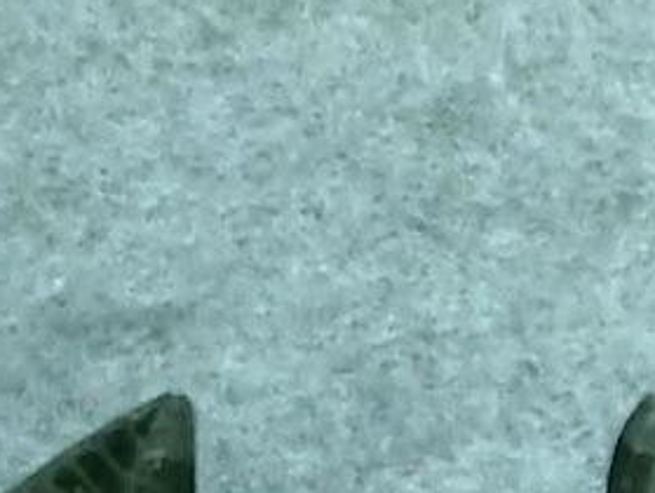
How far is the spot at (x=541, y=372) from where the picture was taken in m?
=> 0.158 m
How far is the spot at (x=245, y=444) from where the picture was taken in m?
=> 0.149 m
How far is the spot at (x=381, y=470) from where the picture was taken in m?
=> 0.152 m
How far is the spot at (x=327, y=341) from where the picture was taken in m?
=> 0.154 m
